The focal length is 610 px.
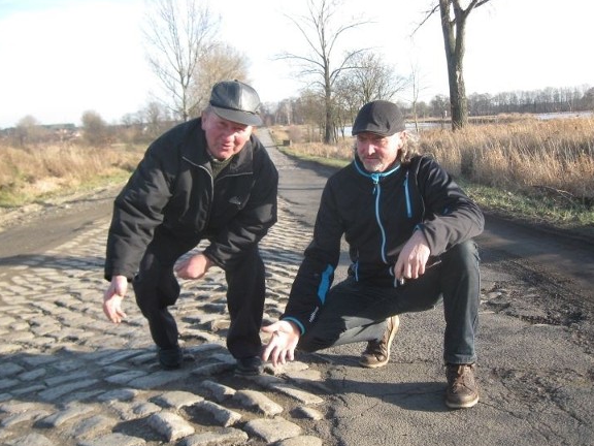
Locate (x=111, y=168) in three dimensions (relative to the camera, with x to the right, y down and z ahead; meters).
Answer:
(-9.36, -2.74, 30.59)

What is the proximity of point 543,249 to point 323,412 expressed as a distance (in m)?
4.54

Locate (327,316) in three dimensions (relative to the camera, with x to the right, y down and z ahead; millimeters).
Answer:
(170, 522, 3384)

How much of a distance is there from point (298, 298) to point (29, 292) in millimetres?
4553

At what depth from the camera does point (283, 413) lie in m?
3.14

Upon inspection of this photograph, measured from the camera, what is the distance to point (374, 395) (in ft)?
10.9

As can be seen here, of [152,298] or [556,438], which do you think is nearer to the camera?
[556,438]

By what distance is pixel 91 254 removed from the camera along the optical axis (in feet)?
29.2

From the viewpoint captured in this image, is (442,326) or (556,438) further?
(442,326)

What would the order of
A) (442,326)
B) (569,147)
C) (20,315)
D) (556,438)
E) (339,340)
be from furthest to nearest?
(569,147), (20,315), (442,326), (339,340), (556,438)

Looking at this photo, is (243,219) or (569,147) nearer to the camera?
(243,219)

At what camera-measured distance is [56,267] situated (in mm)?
7974

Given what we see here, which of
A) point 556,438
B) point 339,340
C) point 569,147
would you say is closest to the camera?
point 556,438

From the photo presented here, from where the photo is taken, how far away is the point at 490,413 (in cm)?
300

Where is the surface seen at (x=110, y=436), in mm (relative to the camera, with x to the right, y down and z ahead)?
(-920, 1052, 2979)

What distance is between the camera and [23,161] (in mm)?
23917

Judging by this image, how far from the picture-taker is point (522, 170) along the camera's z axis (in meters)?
11.2

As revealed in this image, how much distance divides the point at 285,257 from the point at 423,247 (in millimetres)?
4769

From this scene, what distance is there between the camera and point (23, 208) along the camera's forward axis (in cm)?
1669

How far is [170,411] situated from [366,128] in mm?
1837

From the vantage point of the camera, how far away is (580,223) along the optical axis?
24.5 feet

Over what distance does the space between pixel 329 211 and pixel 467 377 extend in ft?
3.92

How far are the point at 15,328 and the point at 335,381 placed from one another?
321cm
